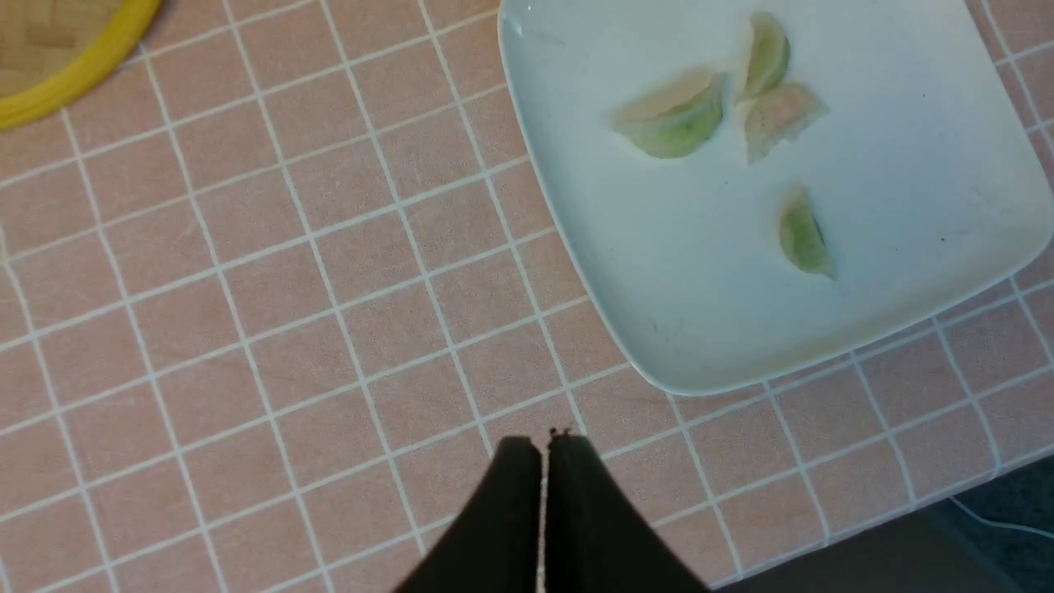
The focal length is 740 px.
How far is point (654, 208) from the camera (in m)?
0.382
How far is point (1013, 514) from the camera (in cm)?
105.5
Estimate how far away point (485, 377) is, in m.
0.376
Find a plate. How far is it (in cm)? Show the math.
Location: (916, 163)
Endpoints: (556, 221), (988, 56)
Size in the image = sqrt((988 - 556)**2 + (221 - 56)**2) = 462 px
Real size ~ 23.9 cm
Distance from the camera = focal length * real size / size in the image = 740 * 23.9 / 462 = 38.3 cm
